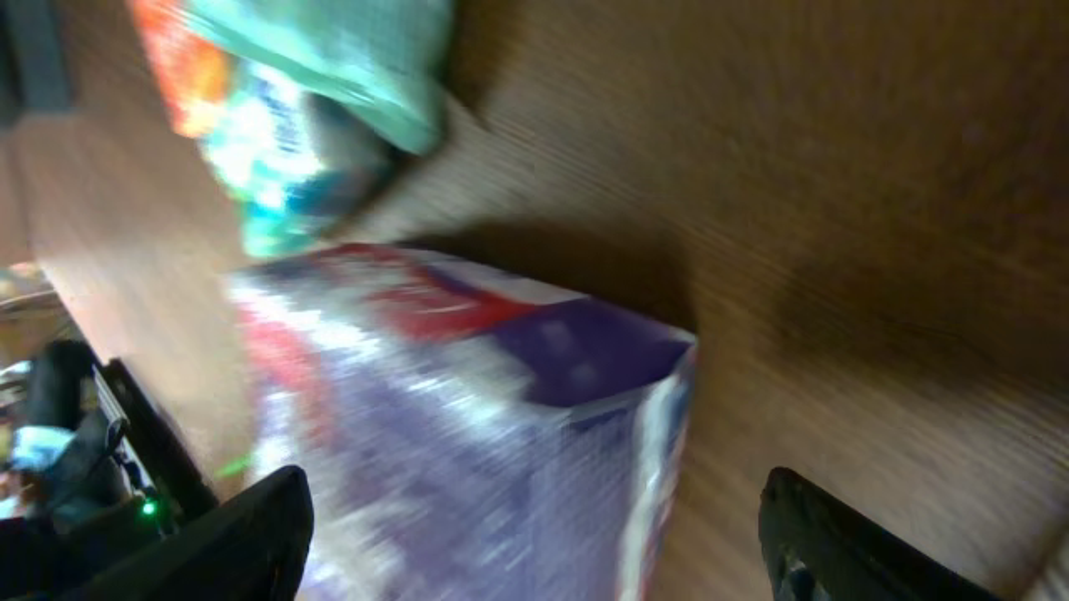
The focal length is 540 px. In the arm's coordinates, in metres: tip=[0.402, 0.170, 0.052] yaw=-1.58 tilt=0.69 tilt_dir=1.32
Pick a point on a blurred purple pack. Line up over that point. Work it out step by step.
Blurred purple pack: pixel (468, 436)
Spot straight below the gripper: (528, 497)
Gap right in the picture ≈ -0.012 m
Gap up in the picture ≈ 0.009 m
Picture right, in the arm's axes = (cos(yaw), sin(yaw)) = (cos(-1.58), sin(-1.58)) = (-0.009, -1.000)
Picture up, in the arm's axes = (-sin(yaw), cos(yaw)) = (1.000, -0.009)
Move = gap right × picture right + gap up × picture up = -0.012 × (-0.009, -1.000) + 0.009 × (1.000, -0.009) = (0.009, 0.012) m
New position = tip + move = (0.402, 0.170) + (0.009, 0.012) = (0.411, 0.182) m
Length of the move = √(0.009² + 0.012²) = 0.015 m
Lined up before moving (within 0.02 m)? 0.015 < 0.02, so yes
